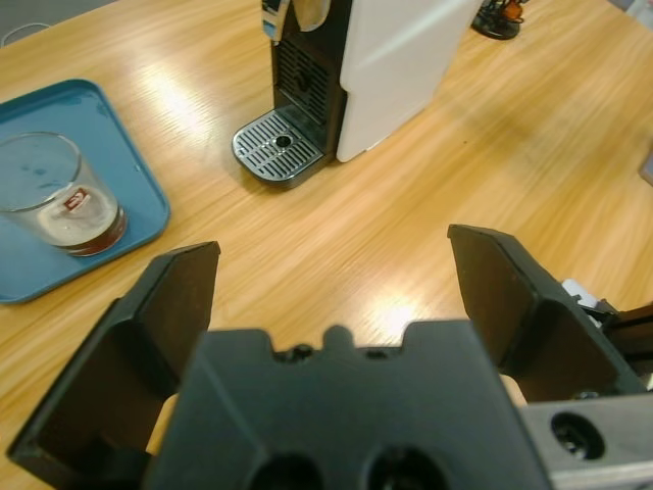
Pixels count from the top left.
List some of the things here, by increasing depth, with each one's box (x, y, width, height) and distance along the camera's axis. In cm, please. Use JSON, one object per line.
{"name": "clear drinking glass", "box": [0, 133, 127, 123], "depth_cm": 22.3}
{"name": "white coffee machine", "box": [233, 0, 250, 188], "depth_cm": 24.6}
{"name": "blue tray", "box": [0, 80, 170, 223], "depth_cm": 33.7}

